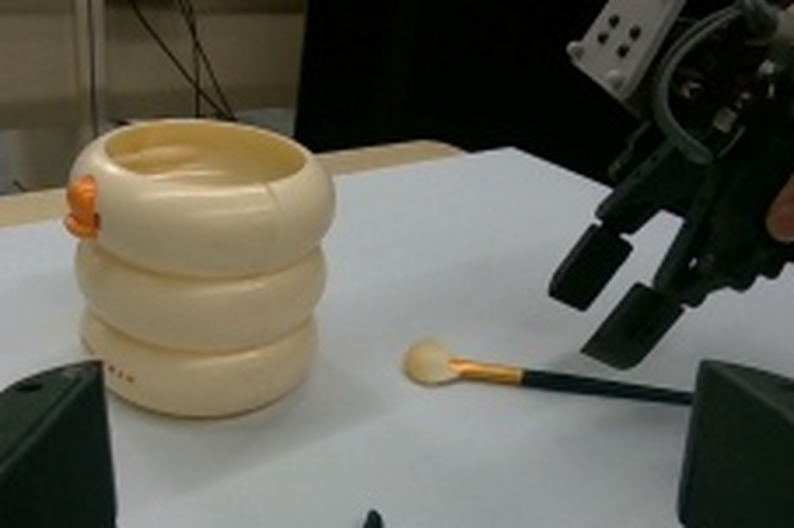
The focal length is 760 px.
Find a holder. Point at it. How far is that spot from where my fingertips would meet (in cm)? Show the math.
Where the fingertips would meet: pixel (403, 400), depth ≈ 11.4 cm
Holder: pixel (201, 260), depth ≈ 26.8 cm
Ahead = object depth − fingertip depth = 26.8 − 11.4 = 15.4 cm
Right of the fingertips ≈ -5.8 cm
Down from the fingertips ≈ -3.9 cm
Straight-line distance = √(ahead² + right² + down²) = √(15.4² + (-5.8)² + (-3.9)²) = 16.9 cm
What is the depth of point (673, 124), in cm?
28.4
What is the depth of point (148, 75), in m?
1.678
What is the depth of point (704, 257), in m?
0.288
